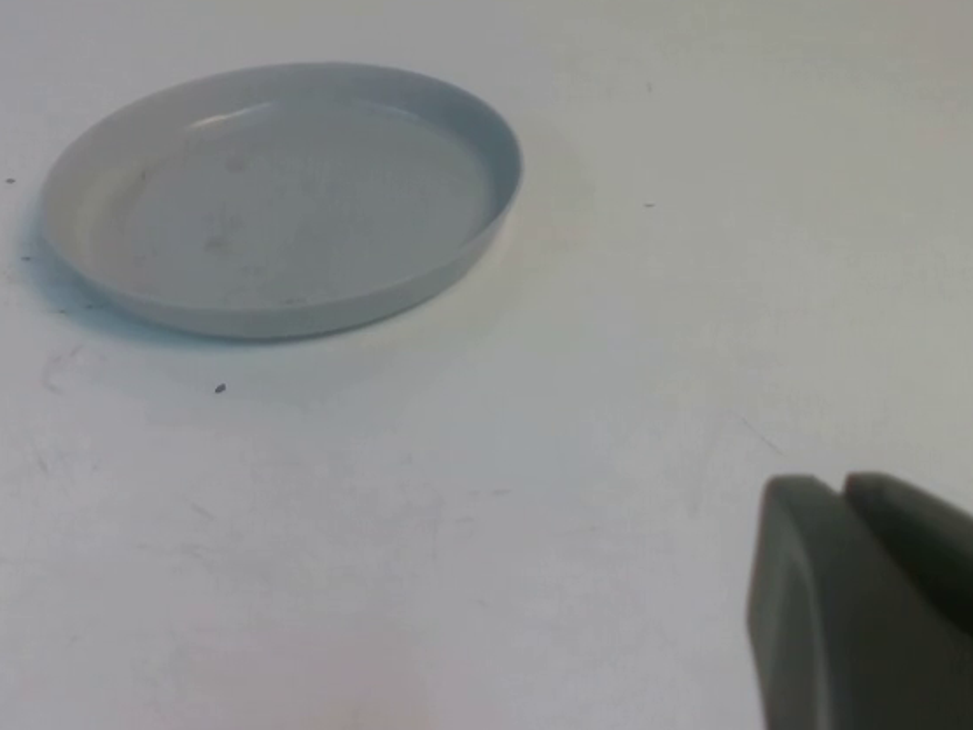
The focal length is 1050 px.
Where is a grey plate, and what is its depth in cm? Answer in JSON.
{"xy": [293, 198], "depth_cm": 42.5}
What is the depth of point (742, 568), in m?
0.285
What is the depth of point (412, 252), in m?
0.393
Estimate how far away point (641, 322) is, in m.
0.363
